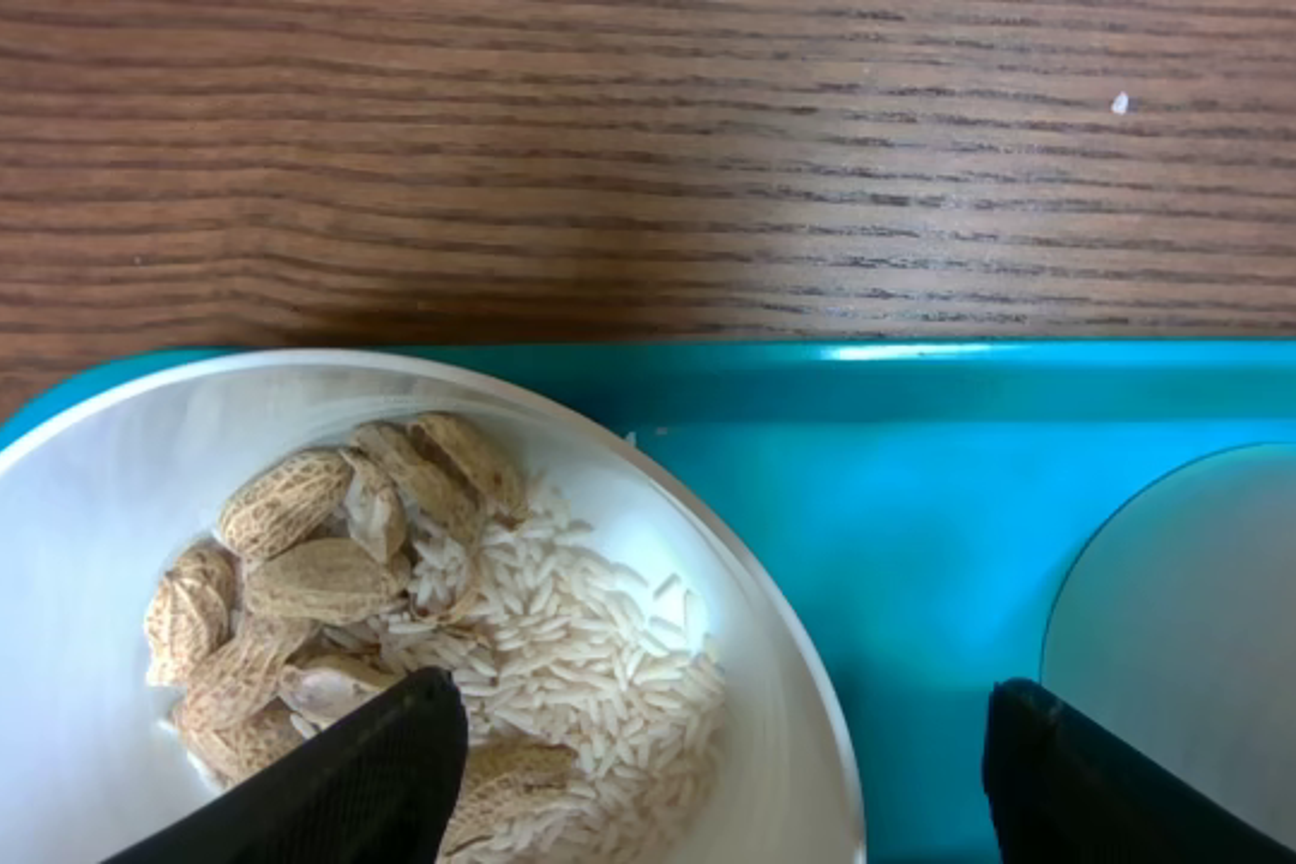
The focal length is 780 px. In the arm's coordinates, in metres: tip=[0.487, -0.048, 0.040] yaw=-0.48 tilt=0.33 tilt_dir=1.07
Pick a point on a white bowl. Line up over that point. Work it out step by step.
White bowl: pixel (104, 490)
Spot straight below the gripper: (719, 619)
Gap right in the image ≈ -0.078 m
Gap up in the image ≈ 0.025 m
Image right, in the arm's axes = (cos(yaw), sin(yaw)) = (cos(-0.48), sin(-0.48)) = (0.887, -0.462)
Image up, in the arm's axes = (-sin(yaw), cos(yaw)) = (0.462, 0.887)
Move = gap right * image right + gap up * image up = -0.078 * (0.887, -0.462) + 0.025 * (0.462, 0.887) = (-0.058, 0.058) m
Target = tip + move = (0.487, -0.048) + (-0.058, 0.058) = (0.429, 0.010) m
Distance to move = sqrt((-0.058)^2 + 0.058^2) = 0.082 m
Lined up before moving (within 0.02 m)? 0.082 >= 0.02, so no
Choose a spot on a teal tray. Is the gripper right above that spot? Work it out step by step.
Teal tray: pixel (913, 469)
Spot straight below the gripper: (719, 619)
Gap right in the image ≈ 0.032 m
Gap up in the image ≈ 0.023 m
Image right, in the arm's axes = (cos(yaw), sin(yaw)) = (cos(-0.48), sin(-0.48)) = (0.887, -0.462)
Image up, in the arm's axes = (-sin(yaw), cos(yaw)) = (0.462, 0.887)
Move = gap right * image right + gap up * image up = 0.032 * (0.887, -0.462) + 0.023 * (0.462, 0.887) = (0.039, 0.006) m
Target = tip + move = (0.487, -0.048) + (0.039, 0.006) = (0.526, -0.042) m
Distance to move = sqrt(0.039^2 + 0.006^2) = 0.039 m
Lined up (within 0.02 m)? 0.039 >= 0.02, so no
